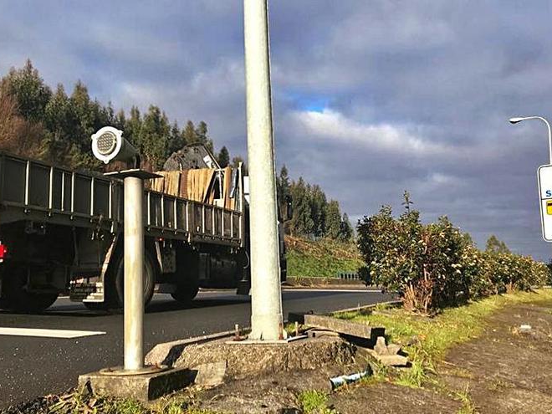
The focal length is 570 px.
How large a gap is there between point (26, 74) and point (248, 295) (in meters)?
52.8

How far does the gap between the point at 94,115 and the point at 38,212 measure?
58001 millimetres

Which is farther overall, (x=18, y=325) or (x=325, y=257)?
(x=325, y=257)

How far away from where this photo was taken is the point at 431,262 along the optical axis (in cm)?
1042

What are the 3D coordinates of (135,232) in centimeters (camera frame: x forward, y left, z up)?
(424, 103, -18)

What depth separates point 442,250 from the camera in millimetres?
10662

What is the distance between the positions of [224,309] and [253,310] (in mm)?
7322

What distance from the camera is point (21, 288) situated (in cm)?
1031

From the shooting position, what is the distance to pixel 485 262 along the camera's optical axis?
1582cm

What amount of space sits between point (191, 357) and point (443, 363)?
3.22 metres

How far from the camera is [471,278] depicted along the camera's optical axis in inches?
492

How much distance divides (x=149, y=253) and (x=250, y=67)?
20.8 ft

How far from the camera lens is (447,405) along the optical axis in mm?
4624

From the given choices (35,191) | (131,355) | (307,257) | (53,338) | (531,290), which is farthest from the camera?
(307,257)

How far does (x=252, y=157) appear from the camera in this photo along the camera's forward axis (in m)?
5.22

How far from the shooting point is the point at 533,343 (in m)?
9.01

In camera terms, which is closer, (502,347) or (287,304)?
(502,347)

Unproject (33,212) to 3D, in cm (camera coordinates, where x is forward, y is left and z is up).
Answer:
(838, 345, -8)

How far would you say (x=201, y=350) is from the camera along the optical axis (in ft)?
15.5

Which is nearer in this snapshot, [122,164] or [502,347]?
[122,164]

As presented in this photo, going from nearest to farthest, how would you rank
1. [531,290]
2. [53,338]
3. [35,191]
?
[53,338], [35,191], [531,290]

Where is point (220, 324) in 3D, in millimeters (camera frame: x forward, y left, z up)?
(9117, 876, -1851)

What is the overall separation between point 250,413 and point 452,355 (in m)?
4.20
